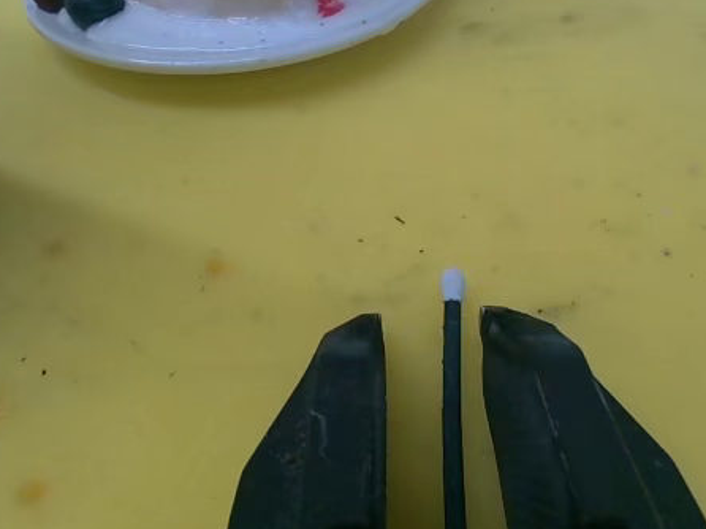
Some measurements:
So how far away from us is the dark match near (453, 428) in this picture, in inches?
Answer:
3.6 inches.
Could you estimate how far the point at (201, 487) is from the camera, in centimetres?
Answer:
8.8 centimetres.
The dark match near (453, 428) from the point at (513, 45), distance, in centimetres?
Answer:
11.5 centimetres.
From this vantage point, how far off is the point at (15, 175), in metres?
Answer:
0.137 metres.
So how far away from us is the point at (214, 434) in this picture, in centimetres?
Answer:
9.3 centimetres.
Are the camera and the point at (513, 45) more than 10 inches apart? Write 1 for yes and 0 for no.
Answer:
0
